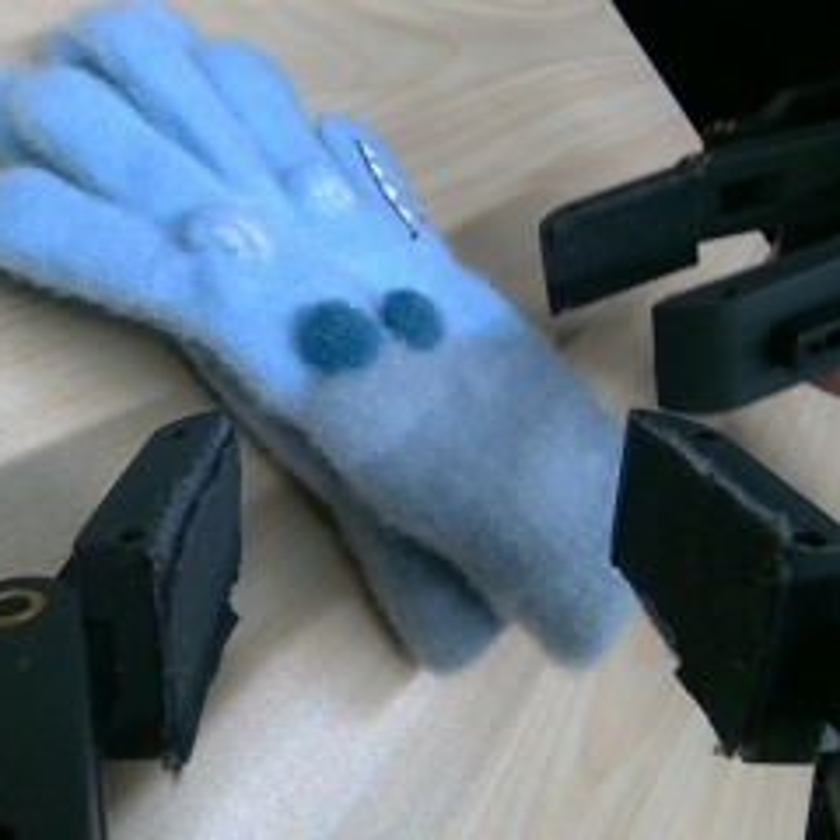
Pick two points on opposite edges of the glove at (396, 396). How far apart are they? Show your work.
Physical size ≈ 11.1 cm
Edge pixels: (33, 66), (629, 607)
Size in the image = √((629 − 33)² + (607 − 66)²) = 805 px
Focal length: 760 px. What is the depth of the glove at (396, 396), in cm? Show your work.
Distance from the camera = focal length × physical size ÷ size in the image = 760 × 11.1 ÷ 805 = 10.5 cm
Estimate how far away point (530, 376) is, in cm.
12.9
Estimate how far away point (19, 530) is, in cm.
10.0
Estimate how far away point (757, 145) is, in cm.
17.8
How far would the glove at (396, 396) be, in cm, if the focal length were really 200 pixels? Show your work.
Distance from the camera = focal length × physical size ÷ size in the image = 200 × 11.1 ÷ 805 = 2.8 cm
